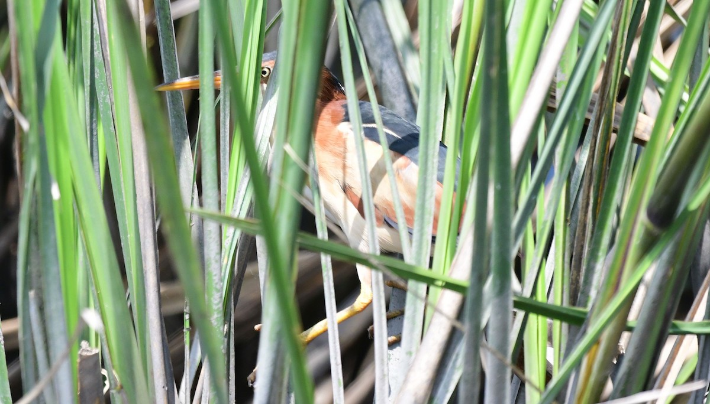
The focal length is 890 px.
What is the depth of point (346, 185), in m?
0.439
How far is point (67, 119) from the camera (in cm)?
24.1
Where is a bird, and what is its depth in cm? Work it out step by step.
Location: (348, 172)
Edges: (273, 51), (399, 251)
Span in pixels = √((399 − 273)² + (251 − 51)²) = 236 px
Real span ≈ 11.7 cm
Distance from the camera = focal length × real span / span in pixels = 890 × 11.7 / 236 = 44.1 cm
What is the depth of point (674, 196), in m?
0.231
